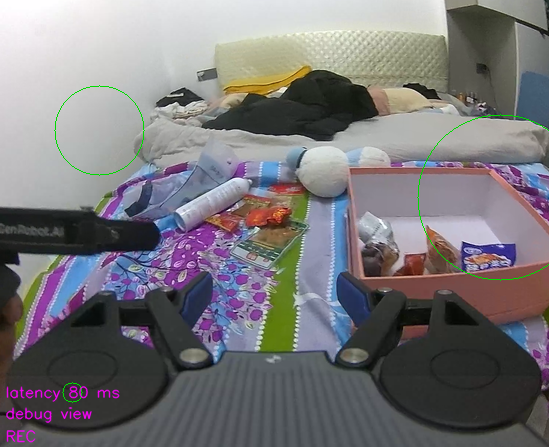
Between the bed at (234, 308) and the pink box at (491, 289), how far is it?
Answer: 0.358 metres.
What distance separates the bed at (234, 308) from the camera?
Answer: 0.397 metres.
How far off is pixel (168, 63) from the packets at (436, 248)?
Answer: 2.416 metres.
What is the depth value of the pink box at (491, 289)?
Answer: 0.248 metres.
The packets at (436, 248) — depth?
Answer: 0.366 metres.
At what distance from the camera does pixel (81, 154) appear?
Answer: 1.198 metres.
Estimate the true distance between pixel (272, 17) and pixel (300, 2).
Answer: 0.254 metres.
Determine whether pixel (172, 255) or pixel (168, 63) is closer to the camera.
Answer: Pixel (172, 255).
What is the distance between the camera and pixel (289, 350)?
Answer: 0.333 metres.
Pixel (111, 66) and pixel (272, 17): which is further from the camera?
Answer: Pixel (272, 17).
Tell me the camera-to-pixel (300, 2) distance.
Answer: 1.565 metres.
